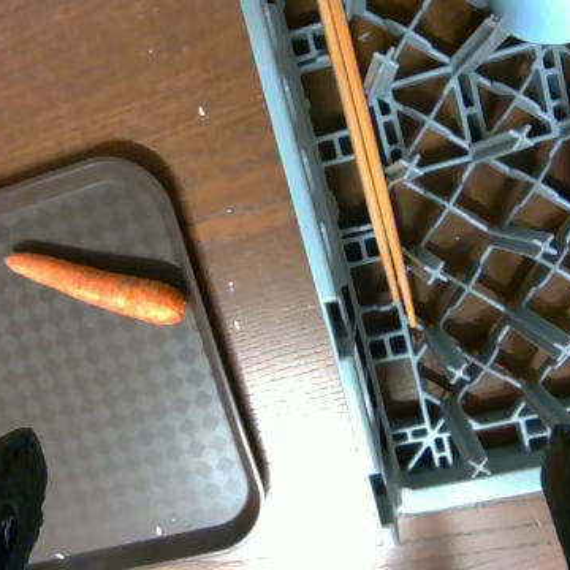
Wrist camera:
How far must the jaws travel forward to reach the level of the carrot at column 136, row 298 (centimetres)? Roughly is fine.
24 centimetres

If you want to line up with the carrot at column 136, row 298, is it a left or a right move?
Left

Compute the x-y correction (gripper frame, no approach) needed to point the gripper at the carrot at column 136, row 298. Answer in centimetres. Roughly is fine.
Left by 10 centimetres, then down by 8 centimetres

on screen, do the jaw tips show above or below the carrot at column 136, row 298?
Below

